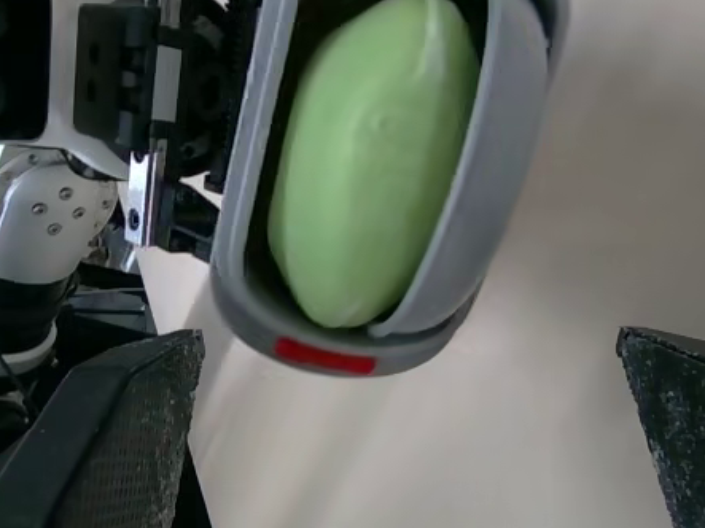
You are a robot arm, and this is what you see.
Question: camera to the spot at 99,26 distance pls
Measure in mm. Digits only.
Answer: 166

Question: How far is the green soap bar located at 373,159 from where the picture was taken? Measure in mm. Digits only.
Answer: 75

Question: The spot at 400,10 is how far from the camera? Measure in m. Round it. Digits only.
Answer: 0.08

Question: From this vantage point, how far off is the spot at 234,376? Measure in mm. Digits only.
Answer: 296

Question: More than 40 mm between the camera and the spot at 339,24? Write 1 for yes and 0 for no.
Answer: 1

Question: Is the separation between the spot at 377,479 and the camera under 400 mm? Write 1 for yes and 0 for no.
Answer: 1

